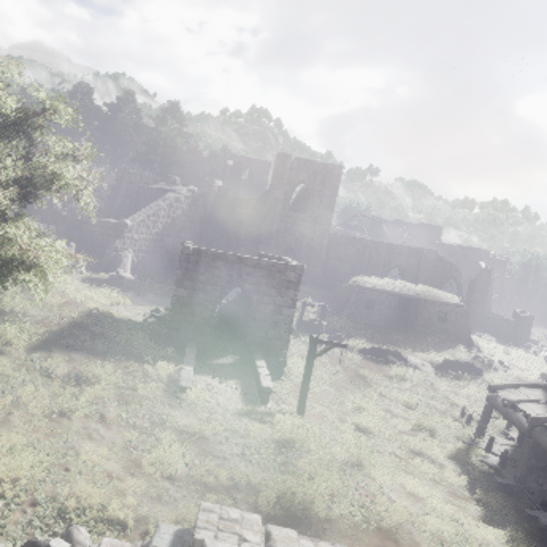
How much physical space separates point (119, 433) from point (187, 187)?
30756 millimetres

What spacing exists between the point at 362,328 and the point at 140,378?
21.9 meters

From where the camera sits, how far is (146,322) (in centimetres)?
2591

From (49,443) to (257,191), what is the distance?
171ft

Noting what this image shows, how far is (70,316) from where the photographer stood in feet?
74.3

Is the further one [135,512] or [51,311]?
[51,311]

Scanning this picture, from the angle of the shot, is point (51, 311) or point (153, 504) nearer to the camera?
point (153, 504)

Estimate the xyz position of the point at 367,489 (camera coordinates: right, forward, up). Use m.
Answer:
(2.77, 15.94, -6.49)

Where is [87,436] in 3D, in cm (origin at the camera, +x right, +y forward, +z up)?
(-559, 1513, -486)

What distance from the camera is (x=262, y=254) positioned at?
30.2m

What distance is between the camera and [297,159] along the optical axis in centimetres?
4493

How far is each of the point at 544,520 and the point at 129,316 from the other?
20.2 meters

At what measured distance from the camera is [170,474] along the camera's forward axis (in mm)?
14466

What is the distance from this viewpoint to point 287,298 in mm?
24907

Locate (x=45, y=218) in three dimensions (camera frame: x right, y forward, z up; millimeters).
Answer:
(-18948, 40627, 4612)

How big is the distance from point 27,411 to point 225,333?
50.1 feet

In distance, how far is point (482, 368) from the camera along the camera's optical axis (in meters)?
34.8

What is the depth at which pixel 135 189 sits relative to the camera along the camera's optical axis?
4821 centimetres

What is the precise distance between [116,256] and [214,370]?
1688 cm

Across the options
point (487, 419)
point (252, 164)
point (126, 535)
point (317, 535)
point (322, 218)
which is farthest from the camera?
point (252, 164)

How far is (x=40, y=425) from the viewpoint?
588 inches

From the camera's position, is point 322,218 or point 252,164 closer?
point 322,218

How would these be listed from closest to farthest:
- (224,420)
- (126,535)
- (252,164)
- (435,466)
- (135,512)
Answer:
1. (126,535)
2. (135,512)
3. (224,420)
4. (435,466)
5. (252,164)
